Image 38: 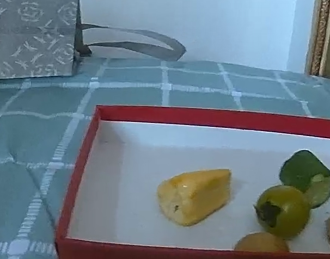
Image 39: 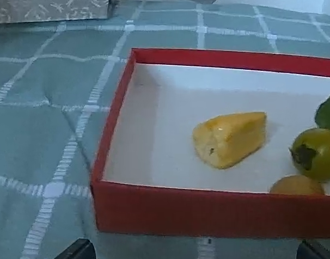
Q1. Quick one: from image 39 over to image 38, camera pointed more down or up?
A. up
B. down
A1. A.

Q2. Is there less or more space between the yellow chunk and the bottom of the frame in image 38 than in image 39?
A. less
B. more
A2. A.

